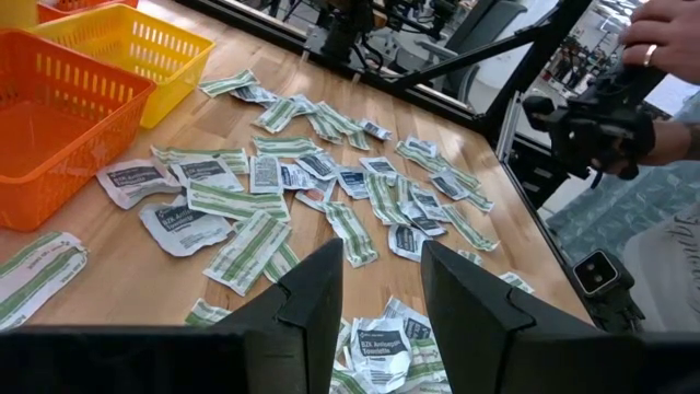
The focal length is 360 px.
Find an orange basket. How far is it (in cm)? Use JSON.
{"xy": [71, 99], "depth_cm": 30.9}
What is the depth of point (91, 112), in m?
0.315
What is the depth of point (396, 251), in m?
0.357
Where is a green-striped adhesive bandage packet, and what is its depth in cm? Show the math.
Position in the image: (238, 262)
Opposite edges: (232, 239), (265, 264)
Apparent span = √((265 − 232)² + (264 − 239)²) = 41 px
Physical span ≈ 3.4 cm
Depth = focal length × physical span / apparent span = 360 × 3.4 / 41 = 29.9 cm
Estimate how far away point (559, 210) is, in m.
2.723
